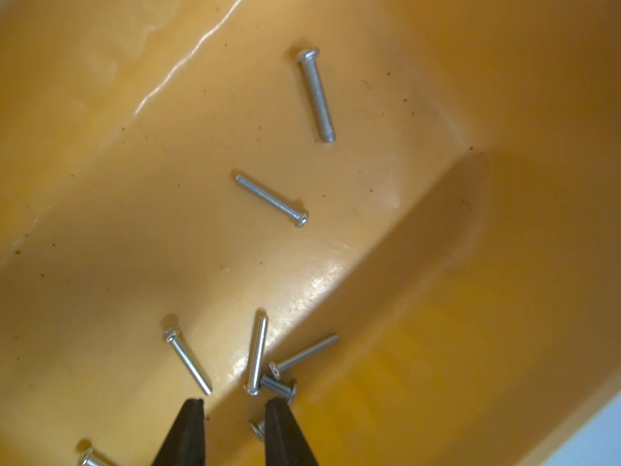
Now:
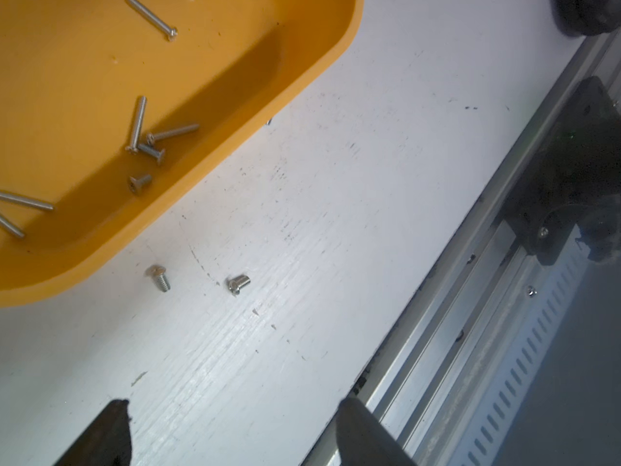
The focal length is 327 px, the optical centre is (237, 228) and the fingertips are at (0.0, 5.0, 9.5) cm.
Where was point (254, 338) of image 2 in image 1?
out of view
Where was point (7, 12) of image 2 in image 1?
[90, 239]
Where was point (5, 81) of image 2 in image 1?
[99, 324]
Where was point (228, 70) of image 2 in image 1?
[384, 243]
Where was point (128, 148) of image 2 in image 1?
[247, 390]
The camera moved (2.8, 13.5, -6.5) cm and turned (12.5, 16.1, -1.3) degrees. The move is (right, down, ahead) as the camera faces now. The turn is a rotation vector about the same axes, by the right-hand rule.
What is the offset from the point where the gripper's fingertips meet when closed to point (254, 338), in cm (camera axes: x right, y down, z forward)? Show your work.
Same point in image 1: out of view, so can't triangulate
Estimated depth ≈ 21.0 cm
Right of the camera ≈ 1.1 cm
Down from the camera ≈ 6.6 cm
From the fingertips = (right, down, depth) − fingertips = (1.1, 6.6, 21.0) − (0.0, 5.0, 9.5) = (1.1, 1.6, 11.5) cm
Between the fingers? no
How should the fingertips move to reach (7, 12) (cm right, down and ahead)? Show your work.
Same point in image 1: (90, 239)
Lens distortion: small
Without the rotation = (90, 239) rotated by (-12.5, -16.1, 1.3) degrees = (-50, 317)
Shift in y = 317 − 12 = 305 px
Pixels from centre = 317 − 228 = 89 px
Depth = (focal length × move down − pixels from centre × move ahead) ÷ shift = (327 × 13.5 − 89 × (-6.5)) ÷ 305 = (4414.5 − (-578.5)) ÷ 305 = 4993 ÷ 305 = 16.4 cm
Right of the camera ≈ -11.6 cm
Down from the camera ≈ -10.2 cm
From the fingertips = (right, down, depth) − fingertips = (-11.6, -10.2, 16.4) − (0.0, 5.0, 9.5) = (-11.6, -15.2, 6.9) cm
Between the fingers? no
